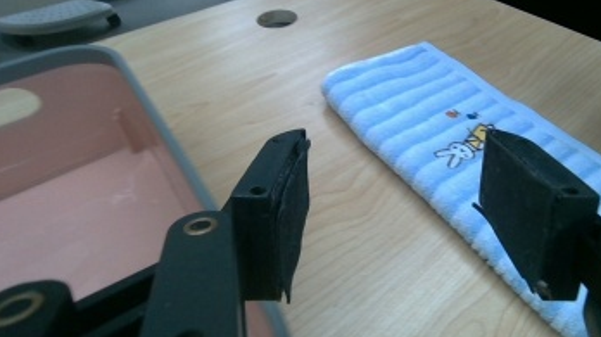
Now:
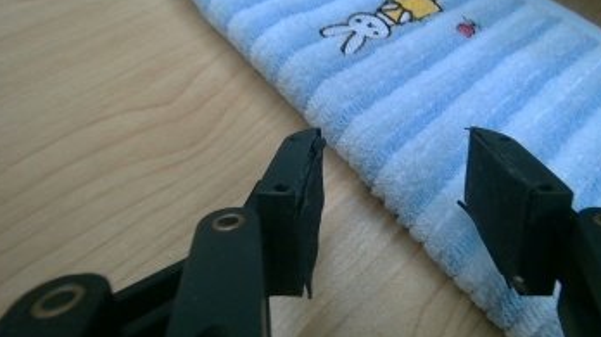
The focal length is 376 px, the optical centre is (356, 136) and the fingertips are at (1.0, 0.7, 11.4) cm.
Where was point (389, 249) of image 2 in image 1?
[479, 281]
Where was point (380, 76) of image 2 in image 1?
[472, 182]
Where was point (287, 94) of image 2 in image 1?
[419, 189]
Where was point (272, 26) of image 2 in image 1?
[407, 149]
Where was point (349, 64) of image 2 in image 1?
[454, 174]
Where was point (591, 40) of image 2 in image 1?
[596, 164]
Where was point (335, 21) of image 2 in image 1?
[442, 147]
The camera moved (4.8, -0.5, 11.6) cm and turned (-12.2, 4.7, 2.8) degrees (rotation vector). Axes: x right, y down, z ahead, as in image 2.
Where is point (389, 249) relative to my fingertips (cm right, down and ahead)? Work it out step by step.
Same point in image 1: (479, 281)
Lens distortion: small
Corrected for the turn = (479, 281) rotated by (12.2, -4.7, -2.8) degrees = (445, 188)
Disparity in y = 188 - 249 = -61 px
Pixels from centre = 188 - 136 = 52 px
Depth = (focal length * move down - pixels from centre * move ahead) / disparity = (376 * (-0.5) - 52 * 11.6) / (-61) = (-188 - 603.2) / (-61) = -791.2 / (-61) = 13.0 cm
Right of the camera = (x - centre x) * depth / focal length = (389 - 356) * 13.0 / 376 = 1.1 cm
Down from the camera = (y - centre y) * depth / focal length = (249 - 136) * 13.0 / 376 = 3.9 cm
From the fingertips = (right, down, depth) - fingertips = (1.1, 3.9, 13.0) - (1.0, 0.7, 11.4) = (0.1, 3.2, 1.6) cm
Would closing now pinch that exact spot? no
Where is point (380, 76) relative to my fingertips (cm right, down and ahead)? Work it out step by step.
Same point in image 1: (472, 182)
Lens distortion: small
Corrected for the turn = (472, 182) rotated by (12.2, -4.7, -2.8) degrees = (439, 97)
Disparity in x = 439 - 380 = 59 px
Pixels from centre = 439 - 356 = 83 px
Depth = (focal length * move right - pixels from centre * move ahead) / disparity = (376 * 4.8 - 83 * 11.6) / 59 = (1804.8 - 962.8) / 59 = 842 / 59 = 14.3 cm
Right of the camera = (x - centre x) * depth / focal length = (380 - 356) * 14.3 / 376 = 0.9 cm
Down from the camera = (y - centre y) * depth / focal length = (76 - 136) * 14.3 / 376 = -2.3 cm
From the fingertips = (right, down, depth) - fingertips = (0.9, -2.3, 14.3) - (1.0, 0.7, 11.4) = (-0.1, -3.0, 2.9) cm
Would closing now pinch that exact spot? no
